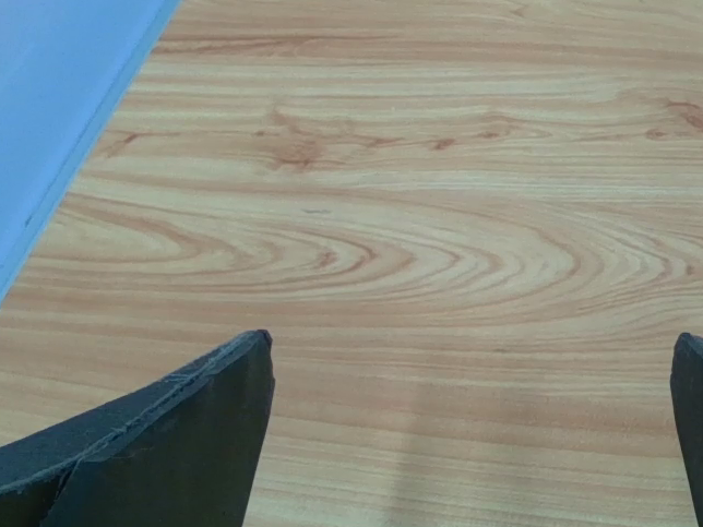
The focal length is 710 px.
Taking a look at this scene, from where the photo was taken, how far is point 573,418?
24.1 cm

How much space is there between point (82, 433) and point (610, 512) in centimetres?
18.1

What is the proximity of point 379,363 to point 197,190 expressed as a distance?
13.2 cm

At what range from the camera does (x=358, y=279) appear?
0.30m

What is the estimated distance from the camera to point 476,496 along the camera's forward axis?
0.771 ft

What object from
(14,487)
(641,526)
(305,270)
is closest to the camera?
(14,487)

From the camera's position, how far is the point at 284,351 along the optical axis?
28.6 centimetres

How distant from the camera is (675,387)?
0.14 meters

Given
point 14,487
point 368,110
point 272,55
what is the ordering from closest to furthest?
point 14,487 < point 368,110 < point 272,55

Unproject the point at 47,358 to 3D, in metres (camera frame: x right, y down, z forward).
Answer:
(-0.121, 0.039, 0.313)

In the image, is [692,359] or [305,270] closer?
[692,359]

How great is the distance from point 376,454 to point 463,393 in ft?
0.12

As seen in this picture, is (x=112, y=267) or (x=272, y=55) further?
(x=272, y=55)

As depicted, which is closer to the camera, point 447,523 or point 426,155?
point 447,523

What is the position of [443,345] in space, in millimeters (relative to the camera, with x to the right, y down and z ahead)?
(36, 31, 270)

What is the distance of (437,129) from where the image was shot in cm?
33.5

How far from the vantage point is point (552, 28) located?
35.7 cm

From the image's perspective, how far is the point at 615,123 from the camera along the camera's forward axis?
31.1 centimetres

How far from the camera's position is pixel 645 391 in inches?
9.43

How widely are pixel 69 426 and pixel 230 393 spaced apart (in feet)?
0.10

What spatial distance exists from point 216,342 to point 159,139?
0.423 ft

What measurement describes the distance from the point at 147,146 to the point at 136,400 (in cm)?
28.5

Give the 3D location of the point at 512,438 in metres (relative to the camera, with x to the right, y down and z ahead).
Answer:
(0.057, 0.061, 0.243)
